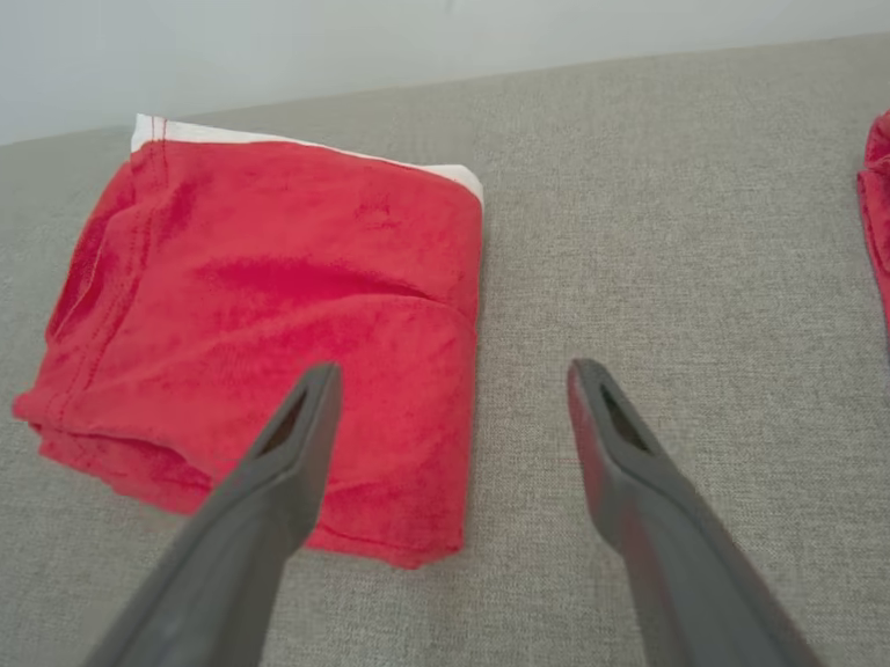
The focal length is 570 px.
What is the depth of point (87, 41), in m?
0.553
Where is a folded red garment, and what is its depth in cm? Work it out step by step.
Position in the image: (265, 284)
Edges: (56, 305), (474, 374)
Span in pixels = √((474 − 56)² + (374 − 305)²) = 424 px
Physical span ≈ 16.2 cm
Distance = focal length × physical span ÷ span in pixels = 570 × 16.2 ÷ 424 = 21.8 cm
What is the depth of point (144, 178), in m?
0.229
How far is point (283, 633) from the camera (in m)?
0.182
